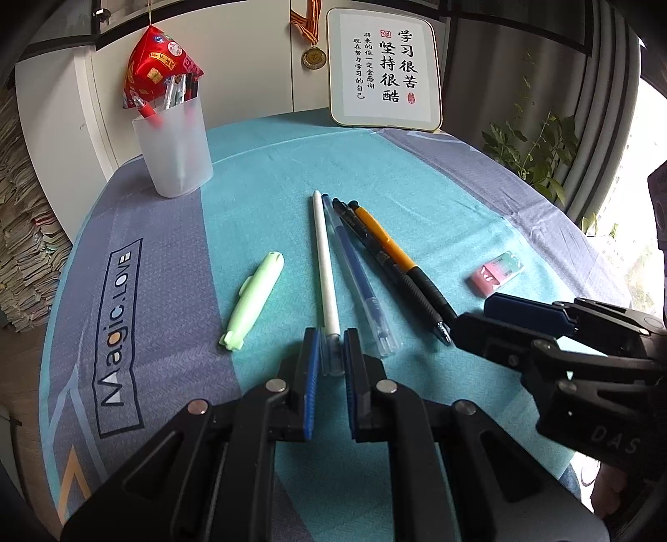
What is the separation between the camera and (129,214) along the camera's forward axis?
20.4 cm

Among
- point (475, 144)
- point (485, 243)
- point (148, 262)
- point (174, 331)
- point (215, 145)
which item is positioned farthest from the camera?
point (475, 144)

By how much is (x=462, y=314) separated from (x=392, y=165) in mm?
210

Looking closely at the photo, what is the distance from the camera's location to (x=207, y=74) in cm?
41.8

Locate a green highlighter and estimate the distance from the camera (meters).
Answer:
(254, 300), 0.130 meters

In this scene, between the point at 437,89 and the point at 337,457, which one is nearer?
the point at 337,457

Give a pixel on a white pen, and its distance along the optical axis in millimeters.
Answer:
[323,258], 158 millimeters

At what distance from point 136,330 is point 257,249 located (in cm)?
10.0

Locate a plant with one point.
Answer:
[533,150]

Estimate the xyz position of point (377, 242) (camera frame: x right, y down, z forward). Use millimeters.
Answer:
(28, -19, 166)

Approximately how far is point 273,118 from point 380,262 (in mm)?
385

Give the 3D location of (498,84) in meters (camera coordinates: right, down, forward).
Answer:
(0.509, -0.585, 0.509)

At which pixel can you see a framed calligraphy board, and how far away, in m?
(383,66), 0.309 m

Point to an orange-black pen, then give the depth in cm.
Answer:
[392, 246], 16.3 cm

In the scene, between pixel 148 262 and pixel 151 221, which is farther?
pixel 151 221

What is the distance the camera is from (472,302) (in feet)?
0.471

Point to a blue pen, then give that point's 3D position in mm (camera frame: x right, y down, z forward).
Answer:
(354,267), at (12, -3, 156)

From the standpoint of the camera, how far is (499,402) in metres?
0.101

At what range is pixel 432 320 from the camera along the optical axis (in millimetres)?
128

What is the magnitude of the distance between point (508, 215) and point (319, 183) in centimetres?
19.1

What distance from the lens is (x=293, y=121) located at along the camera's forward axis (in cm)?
37.1

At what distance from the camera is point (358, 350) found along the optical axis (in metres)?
0.100

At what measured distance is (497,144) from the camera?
47.4 cm
